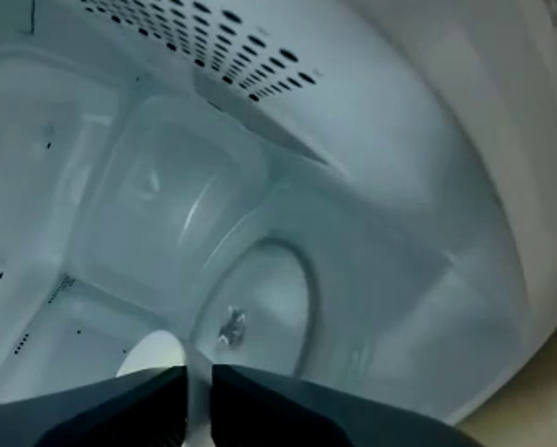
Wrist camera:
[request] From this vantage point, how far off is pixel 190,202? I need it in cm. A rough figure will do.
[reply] It's 29 cm away.
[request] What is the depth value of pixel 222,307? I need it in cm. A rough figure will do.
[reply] Approximately 23 cm.
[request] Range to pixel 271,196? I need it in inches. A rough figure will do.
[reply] The depth is 10 in.
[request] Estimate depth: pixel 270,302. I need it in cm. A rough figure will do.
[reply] Approximately 19 cm.
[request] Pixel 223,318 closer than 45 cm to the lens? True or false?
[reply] true
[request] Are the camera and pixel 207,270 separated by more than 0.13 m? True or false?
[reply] true
